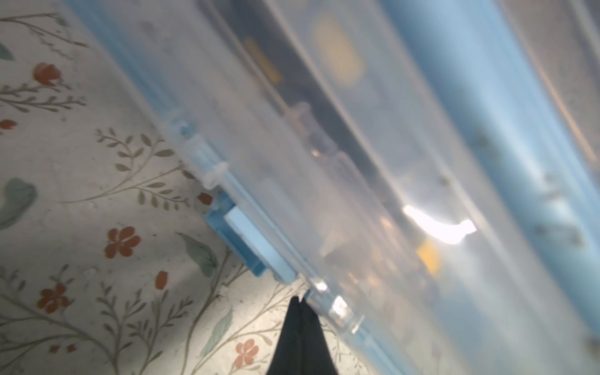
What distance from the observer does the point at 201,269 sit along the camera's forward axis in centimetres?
12.9

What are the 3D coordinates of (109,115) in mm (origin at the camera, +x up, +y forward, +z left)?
(39, 122, 111)

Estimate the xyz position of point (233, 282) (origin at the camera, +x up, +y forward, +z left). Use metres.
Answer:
(-0.057, 0.135, 0.043)

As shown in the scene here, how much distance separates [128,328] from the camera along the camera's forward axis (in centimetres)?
11.5

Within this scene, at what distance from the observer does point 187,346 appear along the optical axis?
0.123 metres

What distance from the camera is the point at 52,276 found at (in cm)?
10.7

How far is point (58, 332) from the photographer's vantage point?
0.106 meters

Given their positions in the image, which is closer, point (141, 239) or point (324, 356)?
point (324, 356)

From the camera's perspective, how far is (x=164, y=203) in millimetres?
126

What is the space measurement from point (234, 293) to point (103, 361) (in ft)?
0.227

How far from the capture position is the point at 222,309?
0.131m

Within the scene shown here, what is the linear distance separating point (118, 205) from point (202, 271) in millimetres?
59

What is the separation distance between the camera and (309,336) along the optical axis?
70 millimetres

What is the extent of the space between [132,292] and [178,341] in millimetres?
37

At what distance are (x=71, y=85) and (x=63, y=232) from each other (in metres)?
0.076

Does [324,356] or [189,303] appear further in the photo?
[189,303]
